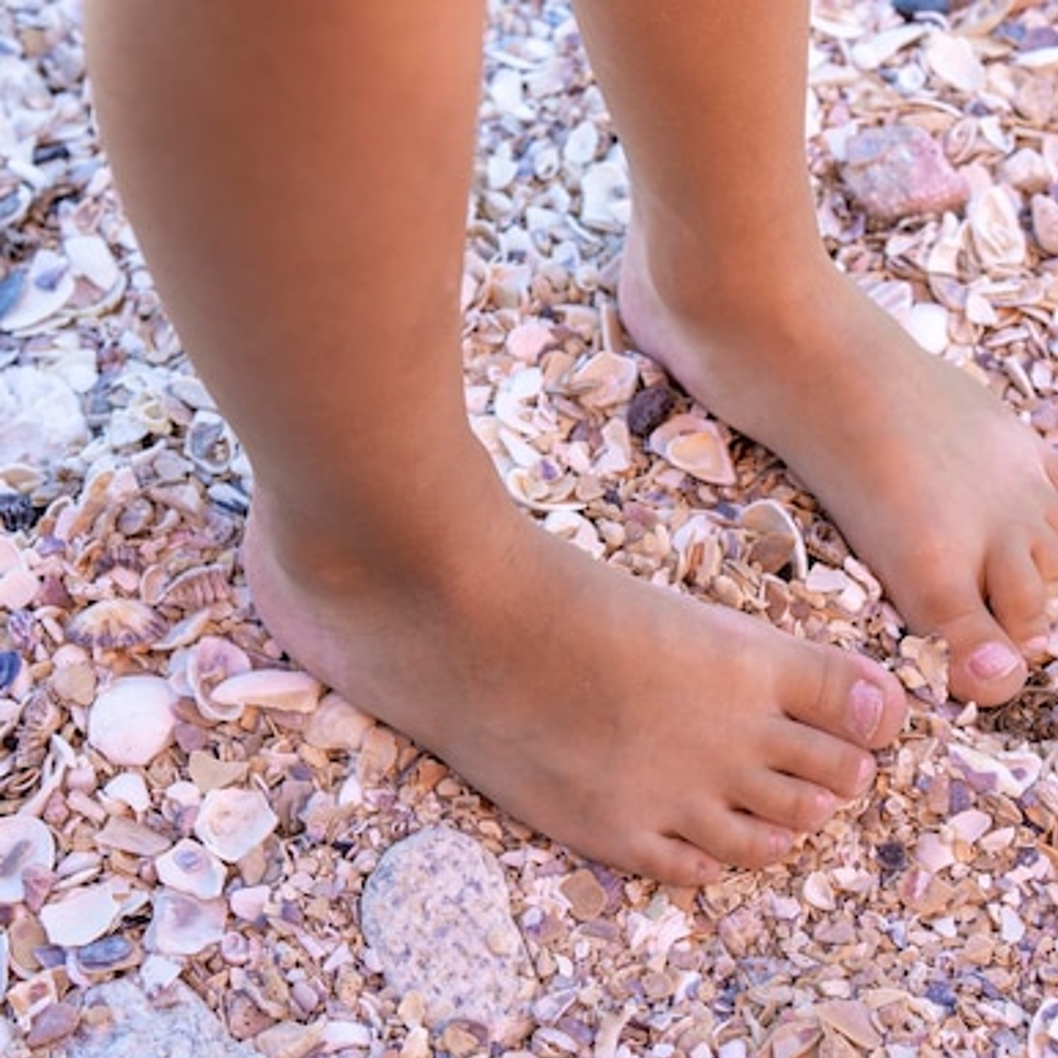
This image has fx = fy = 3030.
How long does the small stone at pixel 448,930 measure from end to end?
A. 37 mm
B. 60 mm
B. 60 mm
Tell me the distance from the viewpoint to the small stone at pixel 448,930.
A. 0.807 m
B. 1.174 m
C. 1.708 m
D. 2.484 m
A. 0.807 m
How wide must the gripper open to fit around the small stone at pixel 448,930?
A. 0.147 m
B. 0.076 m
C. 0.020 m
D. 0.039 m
D. 0.039 m
